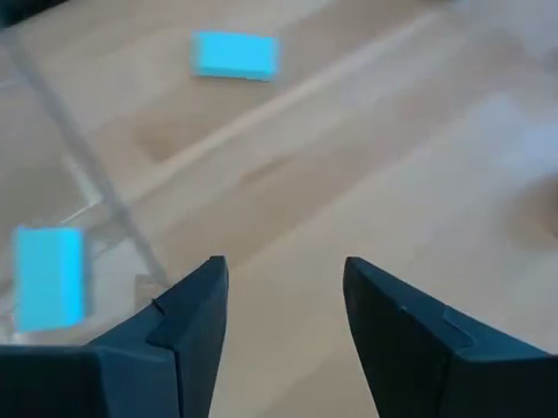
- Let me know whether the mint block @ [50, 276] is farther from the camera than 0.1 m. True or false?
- true
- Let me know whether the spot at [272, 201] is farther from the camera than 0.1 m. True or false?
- true
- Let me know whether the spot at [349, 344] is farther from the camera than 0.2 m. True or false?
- true
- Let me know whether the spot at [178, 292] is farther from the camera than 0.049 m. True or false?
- true
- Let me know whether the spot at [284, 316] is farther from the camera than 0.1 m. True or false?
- true
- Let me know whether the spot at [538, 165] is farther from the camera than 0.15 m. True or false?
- true
